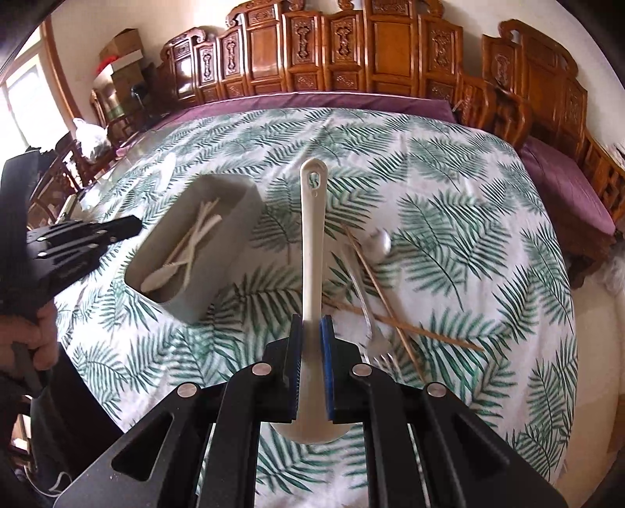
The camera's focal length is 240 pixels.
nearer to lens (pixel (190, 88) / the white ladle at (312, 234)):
the white ladle at (312, 234)
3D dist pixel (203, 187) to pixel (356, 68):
109.5 cm
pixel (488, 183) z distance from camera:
33.4 cm
